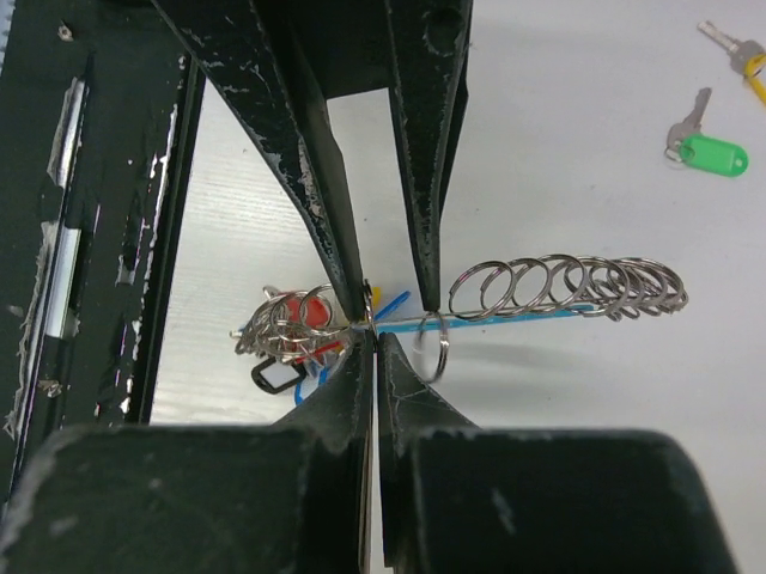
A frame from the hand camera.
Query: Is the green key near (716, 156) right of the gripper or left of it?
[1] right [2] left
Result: 1
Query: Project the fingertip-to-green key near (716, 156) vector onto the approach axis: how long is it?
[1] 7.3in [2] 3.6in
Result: 1
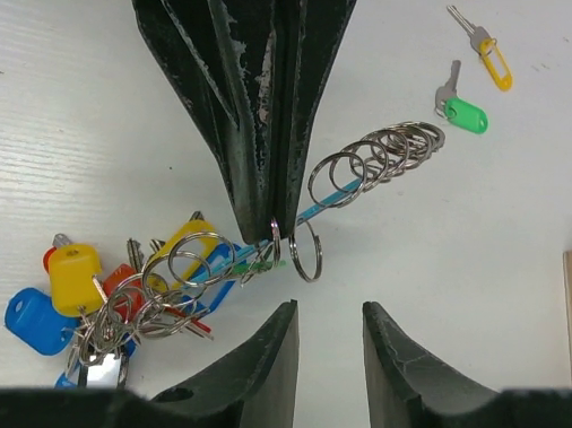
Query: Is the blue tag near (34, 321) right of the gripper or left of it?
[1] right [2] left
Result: 2
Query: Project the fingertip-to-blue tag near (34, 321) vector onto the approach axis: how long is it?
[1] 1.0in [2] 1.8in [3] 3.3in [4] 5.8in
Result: 1
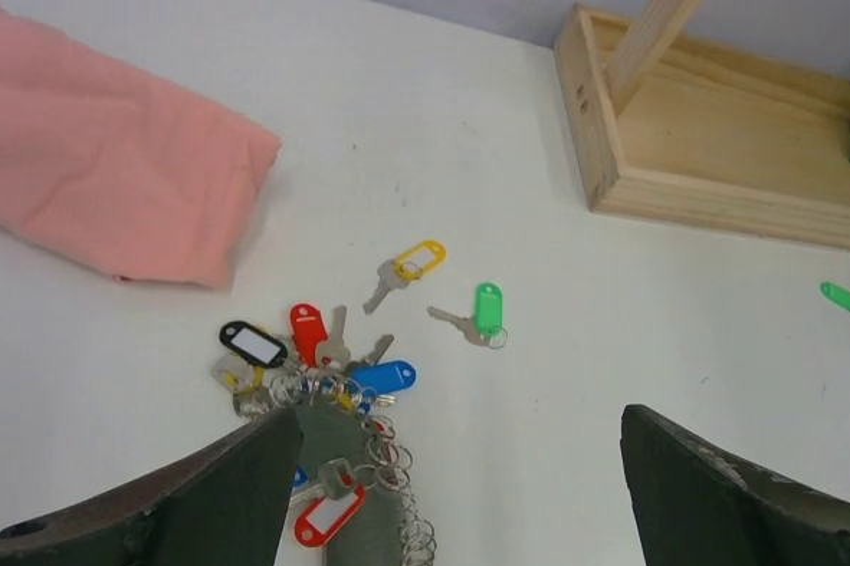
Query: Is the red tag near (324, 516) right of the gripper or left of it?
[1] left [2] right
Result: 1
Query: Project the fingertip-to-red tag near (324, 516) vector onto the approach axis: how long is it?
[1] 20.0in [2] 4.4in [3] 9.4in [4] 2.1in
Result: 4
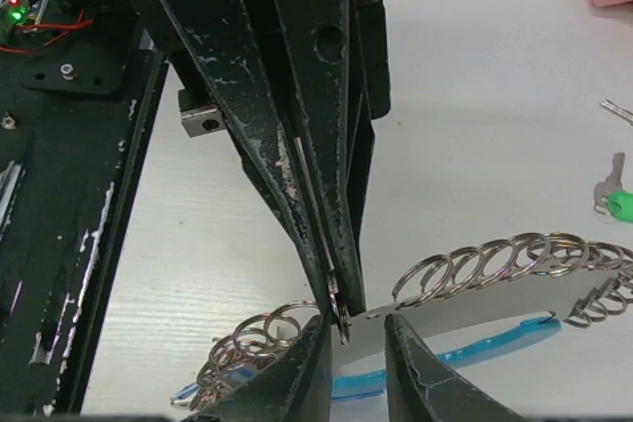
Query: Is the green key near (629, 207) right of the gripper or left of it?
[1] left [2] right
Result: 2
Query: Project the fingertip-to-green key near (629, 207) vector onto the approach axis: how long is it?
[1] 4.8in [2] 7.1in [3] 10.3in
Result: 2
